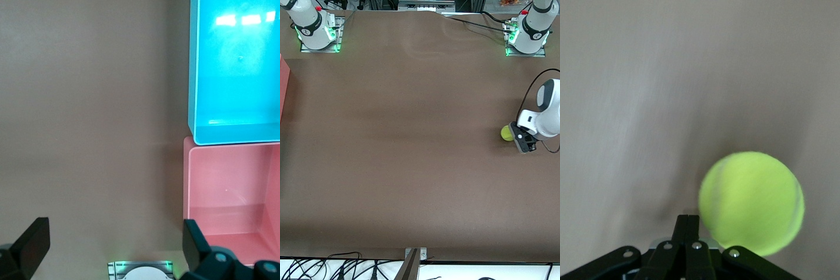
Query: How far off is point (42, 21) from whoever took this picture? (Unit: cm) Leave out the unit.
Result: 46.5
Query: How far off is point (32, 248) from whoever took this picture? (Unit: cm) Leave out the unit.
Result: 12.1
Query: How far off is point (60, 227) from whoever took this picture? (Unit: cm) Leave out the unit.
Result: 63.3
